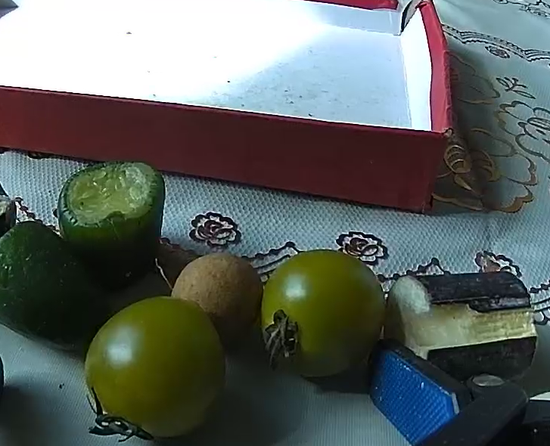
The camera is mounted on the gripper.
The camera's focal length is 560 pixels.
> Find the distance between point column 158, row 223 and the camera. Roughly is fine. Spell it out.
One hundred sixty-five millimetres.
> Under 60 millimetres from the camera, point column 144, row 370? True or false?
False.
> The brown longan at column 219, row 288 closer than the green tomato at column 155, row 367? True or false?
False.
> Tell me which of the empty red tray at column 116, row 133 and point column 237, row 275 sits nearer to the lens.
Point column 237, row 275.
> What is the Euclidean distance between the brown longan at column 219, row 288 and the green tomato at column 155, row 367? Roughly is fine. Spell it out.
Thirty-five millimetres.
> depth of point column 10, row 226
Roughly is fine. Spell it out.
One hundred fifty-six millimetres.
